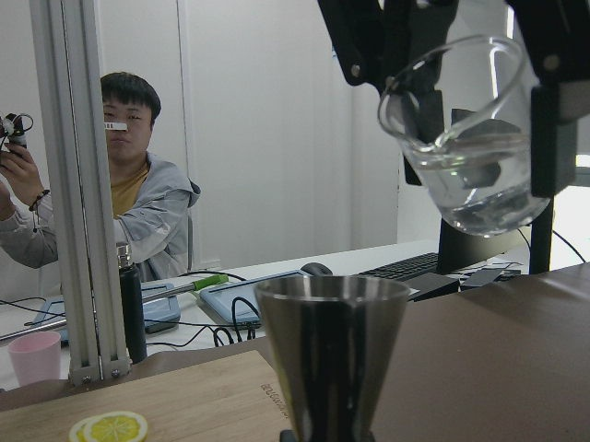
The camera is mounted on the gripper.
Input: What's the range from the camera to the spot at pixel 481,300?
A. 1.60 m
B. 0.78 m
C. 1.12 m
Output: B.
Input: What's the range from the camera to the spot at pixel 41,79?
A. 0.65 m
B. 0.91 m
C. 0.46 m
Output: C.
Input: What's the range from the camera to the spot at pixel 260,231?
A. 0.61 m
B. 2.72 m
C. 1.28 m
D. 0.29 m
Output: B.
